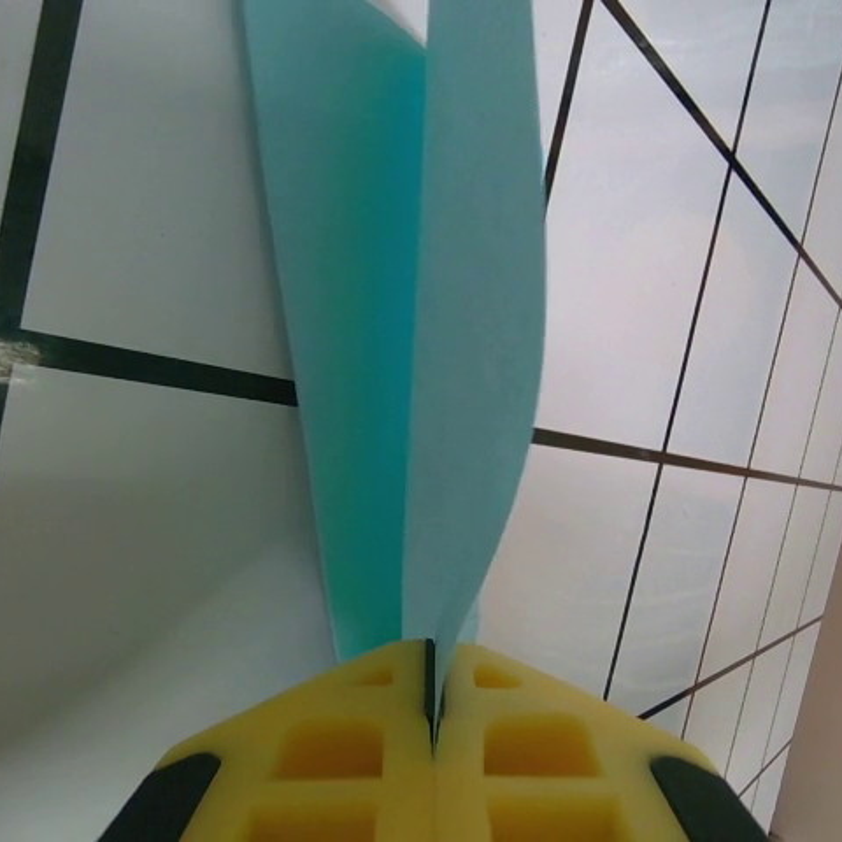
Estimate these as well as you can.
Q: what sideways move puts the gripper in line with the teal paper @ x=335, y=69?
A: Just about 1.5 centimetres left.
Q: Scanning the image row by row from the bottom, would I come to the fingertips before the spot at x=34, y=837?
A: No.
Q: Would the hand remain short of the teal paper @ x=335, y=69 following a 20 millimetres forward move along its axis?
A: Yes.
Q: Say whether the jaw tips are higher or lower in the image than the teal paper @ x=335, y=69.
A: The jaw tips are lower in the image.
